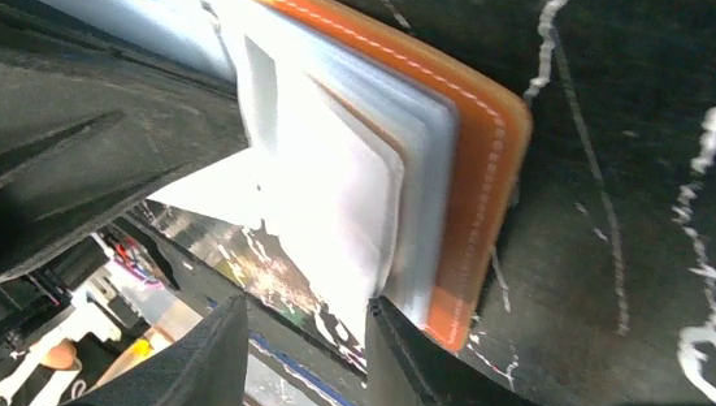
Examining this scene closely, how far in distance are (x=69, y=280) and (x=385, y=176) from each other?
43.1cm

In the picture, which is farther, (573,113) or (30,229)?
(30,229)

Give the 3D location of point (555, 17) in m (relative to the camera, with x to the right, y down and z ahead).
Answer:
(0.028, -0.026, 0.083)

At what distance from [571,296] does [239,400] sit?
7.7 cm

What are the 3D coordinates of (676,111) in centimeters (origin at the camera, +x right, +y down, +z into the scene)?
(4.4, -1.2, 8.2)

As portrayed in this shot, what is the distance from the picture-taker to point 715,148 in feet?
0.269

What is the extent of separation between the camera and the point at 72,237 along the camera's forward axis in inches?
5.48

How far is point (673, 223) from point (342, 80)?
0.064 meters

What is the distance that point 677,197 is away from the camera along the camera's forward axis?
9.1 cm

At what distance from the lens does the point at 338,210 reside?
14.2cm

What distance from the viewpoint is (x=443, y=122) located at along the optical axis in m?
0.105

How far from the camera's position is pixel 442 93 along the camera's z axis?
103mm

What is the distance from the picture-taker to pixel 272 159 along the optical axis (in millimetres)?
145

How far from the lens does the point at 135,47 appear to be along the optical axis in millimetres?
139

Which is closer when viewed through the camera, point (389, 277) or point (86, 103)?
point (86, 103)

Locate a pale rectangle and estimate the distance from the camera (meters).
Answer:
(332,190), 0.138 meters

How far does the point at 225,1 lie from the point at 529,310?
4.01 inches

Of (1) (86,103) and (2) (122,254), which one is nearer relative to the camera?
(1) (86,103)
